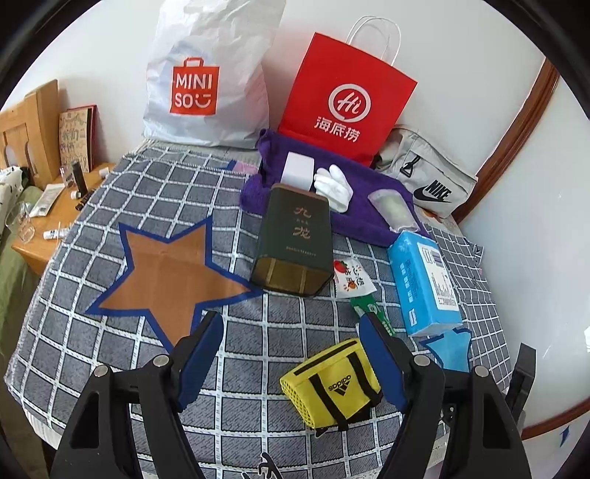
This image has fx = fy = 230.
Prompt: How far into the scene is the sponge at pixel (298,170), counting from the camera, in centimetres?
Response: 35.7 cm.

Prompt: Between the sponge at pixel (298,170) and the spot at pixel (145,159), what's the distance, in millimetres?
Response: 266 mm.

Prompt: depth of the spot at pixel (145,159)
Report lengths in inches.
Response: 11.9 in.

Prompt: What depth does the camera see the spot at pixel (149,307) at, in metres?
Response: 0.194 m.

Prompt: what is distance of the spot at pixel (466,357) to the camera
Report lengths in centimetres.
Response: 28.3 cm.

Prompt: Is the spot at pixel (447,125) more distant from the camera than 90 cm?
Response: No.

